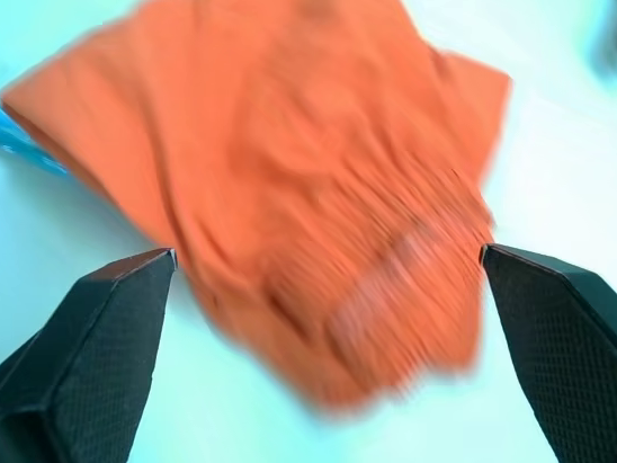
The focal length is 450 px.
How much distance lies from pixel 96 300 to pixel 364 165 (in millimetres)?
126

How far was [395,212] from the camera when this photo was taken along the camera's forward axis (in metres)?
0.175

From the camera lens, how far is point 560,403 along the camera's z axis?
0.075 m

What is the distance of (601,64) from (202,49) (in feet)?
1.073

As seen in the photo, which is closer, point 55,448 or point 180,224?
point 55,448

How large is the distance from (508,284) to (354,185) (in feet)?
0.286

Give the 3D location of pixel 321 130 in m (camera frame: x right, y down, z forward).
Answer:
(0.005, -0.041, 0.179)

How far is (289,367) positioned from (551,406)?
10.5 cm

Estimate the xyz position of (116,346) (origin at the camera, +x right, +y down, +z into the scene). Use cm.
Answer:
(-3.1, 1.9, 7.3)

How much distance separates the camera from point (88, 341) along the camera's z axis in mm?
64

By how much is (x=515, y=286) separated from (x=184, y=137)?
0.374 ft

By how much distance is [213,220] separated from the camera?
152 millimetres

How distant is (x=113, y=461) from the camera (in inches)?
2.78

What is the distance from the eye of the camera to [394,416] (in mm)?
165

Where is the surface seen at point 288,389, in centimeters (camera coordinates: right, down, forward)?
(-0.7, 5.8, 16.6)

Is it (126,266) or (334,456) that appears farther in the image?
(334,456)

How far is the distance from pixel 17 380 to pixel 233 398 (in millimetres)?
111

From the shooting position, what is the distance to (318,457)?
158mm

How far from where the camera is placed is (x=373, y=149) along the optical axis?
0.181 m

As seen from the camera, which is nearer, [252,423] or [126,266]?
[126,266]

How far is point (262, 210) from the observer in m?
0.166

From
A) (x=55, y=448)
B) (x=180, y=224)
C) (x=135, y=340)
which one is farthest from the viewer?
(x=180, y=224)

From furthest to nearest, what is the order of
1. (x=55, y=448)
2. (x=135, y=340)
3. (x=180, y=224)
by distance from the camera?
1. (x=180, y=224)
2. (x=135, y=340)
3. (x=55, y=448)
